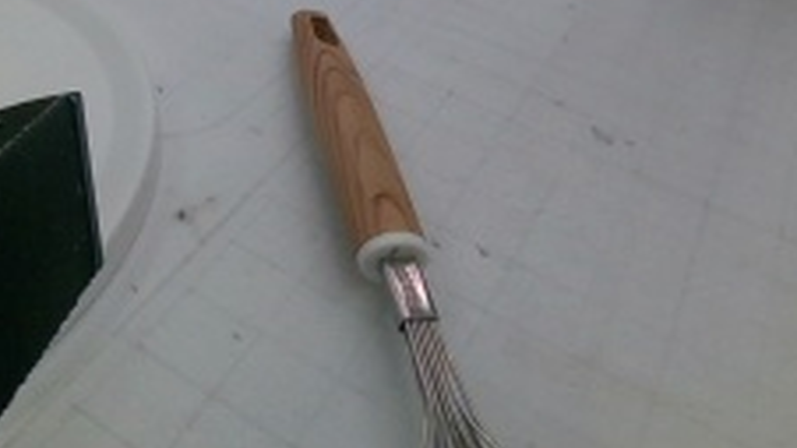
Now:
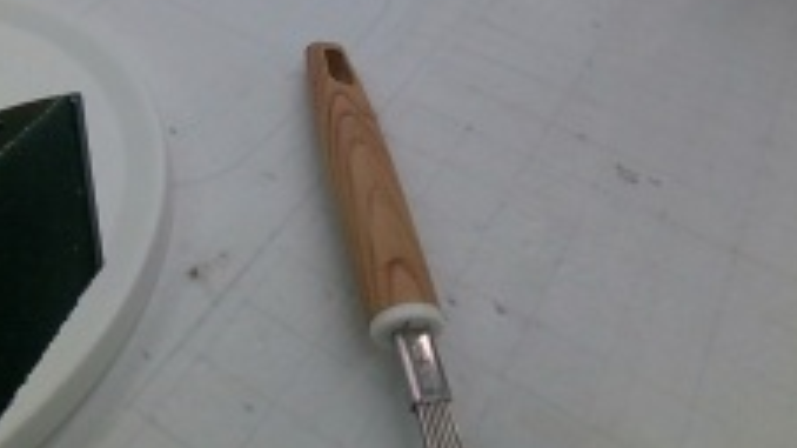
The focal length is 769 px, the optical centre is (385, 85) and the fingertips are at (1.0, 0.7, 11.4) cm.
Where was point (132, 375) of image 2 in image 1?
[119, 305]
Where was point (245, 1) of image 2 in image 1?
out of view
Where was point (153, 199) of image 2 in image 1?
[141, 149]
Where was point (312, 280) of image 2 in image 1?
[298, 223]
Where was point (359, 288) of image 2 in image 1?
[346, 227]
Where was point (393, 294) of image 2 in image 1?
[380, 223]
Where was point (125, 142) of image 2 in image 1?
[113, 96]
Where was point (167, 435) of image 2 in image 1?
[155, 360]
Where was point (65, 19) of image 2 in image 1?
out of view
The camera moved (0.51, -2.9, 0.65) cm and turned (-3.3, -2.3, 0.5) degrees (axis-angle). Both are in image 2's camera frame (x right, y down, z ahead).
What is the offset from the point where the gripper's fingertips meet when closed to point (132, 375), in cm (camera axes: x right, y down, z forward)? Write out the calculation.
Same point in image 1: (119, 305)
Lens distortion: small
Corrected for the turn = (119, 305) rotated by (3.3, 2.3, -0.5) degrees = (158, 257)
Disparity in y = 257 - 375 = -118 px
Pixels from centre = 257 - 85 = 172 px
Depth = (focal length * move down - pixels from centre * move ahead) / disparity = (769 * (-2.9) - 172 * 0.65) / (-118) = (-2230.1 - 111.8) / (-118) = -2341.9 / (-118) = 19.8 cm
Right of the camera = (x - centre x) * depth / focal length = (132 - 385) * 19.8 / 769 = -6.5 cm
Down from the camera = (y - centre y) * depth / focal length = (375 - 85) * 19.8 / 769 = 7.5 cm
Offset = (right, down, depth) - fingertips = (-6.5, 7.5, 19.8) - (1.0, 0.7, 11.4) = (-7.5, 6.8, 8.4) cm
Between the fingers? no
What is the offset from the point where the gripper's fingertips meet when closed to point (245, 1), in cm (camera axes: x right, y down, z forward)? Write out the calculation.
Same point in image 1: out of view, so can't triangulate
Estimated depth ≈ 32.0 cm
Right of the camera = (x - centre x) * depth / focal length = (245 - 385) * 32.0 / 769 = -5.8 cm
Down from the camera = (y - centre y) * depth / focal length = (1 - 85) * 32.0 / 769 = -3.5 cm
Offset = (right, down, depth) - fingertips = (-5.8, -3.5, 32.0) - (1.0, 0.7, 11.4) = (-6.8, -4.2, 20.6) cm
Between the fingers? no
